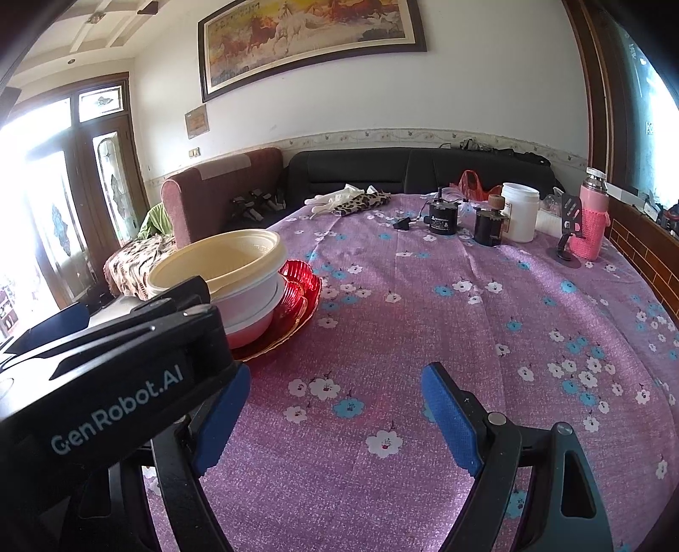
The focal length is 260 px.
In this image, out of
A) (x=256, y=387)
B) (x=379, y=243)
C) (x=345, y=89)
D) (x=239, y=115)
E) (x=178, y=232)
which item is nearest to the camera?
(x=256, y=387)

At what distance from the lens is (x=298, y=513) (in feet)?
0.407

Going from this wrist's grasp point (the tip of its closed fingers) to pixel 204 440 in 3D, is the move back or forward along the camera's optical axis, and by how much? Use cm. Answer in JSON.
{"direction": "back", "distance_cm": 6.5}

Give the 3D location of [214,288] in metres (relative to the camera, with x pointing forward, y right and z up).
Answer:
(0.179, -0.090, 0.003)

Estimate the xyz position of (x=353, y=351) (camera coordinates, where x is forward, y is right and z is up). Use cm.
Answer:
(25.1, 1.7, -5.7)

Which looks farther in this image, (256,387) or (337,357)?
(337,357)

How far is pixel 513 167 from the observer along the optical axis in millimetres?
1123

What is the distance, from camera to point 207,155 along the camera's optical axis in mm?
2036

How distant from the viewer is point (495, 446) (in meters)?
0.057

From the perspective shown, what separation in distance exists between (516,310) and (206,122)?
8.729 ft

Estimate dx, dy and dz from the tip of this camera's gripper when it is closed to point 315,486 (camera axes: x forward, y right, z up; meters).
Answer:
(0.014, -0.015, -0.096)

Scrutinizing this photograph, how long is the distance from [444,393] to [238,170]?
5.446ft

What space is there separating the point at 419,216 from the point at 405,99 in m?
1.375

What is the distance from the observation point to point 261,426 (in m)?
0.186

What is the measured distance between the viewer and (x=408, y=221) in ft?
1.632

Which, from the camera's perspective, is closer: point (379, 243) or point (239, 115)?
point (379, 243)

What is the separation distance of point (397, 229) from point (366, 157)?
3.965 ft

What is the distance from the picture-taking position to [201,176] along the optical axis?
116.5cm

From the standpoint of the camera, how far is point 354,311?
0.303 meters

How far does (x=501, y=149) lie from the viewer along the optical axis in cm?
125.4

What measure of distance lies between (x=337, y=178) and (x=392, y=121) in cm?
57.6

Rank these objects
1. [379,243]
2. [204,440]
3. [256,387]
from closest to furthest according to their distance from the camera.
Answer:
[204,440] < [256,387] < [379,243]

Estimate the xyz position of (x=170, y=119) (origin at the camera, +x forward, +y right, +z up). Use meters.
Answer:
(1.880, -1.746, 1.841)

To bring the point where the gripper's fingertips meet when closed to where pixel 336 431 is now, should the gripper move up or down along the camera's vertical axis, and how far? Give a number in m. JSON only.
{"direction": "down", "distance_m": 0.069}

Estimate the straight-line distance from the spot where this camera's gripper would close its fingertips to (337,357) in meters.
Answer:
0.120

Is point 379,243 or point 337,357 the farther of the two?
point 379,243

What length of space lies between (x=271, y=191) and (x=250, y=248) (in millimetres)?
1606
